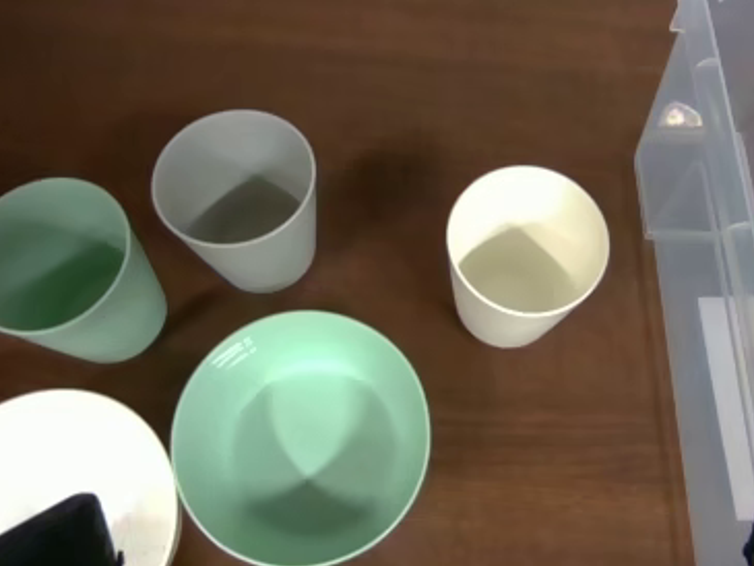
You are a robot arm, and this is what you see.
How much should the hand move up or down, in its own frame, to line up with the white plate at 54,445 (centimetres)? 14.0 centimetres down
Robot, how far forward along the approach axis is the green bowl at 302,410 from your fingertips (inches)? 8.8 inches
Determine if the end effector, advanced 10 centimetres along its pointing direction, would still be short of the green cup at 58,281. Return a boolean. True
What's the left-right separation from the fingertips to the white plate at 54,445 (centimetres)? 18.9 centimetres left
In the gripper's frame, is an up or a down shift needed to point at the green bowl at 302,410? Down
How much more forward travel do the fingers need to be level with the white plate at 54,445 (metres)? 0.190 metres
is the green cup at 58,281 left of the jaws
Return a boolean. True
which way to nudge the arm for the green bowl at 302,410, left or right Left
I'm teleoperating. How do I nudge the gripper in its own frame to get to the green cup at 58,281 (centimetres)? 20.5 centimetres left, then 8.1 centimetres down, then 25.4 centimetres forward
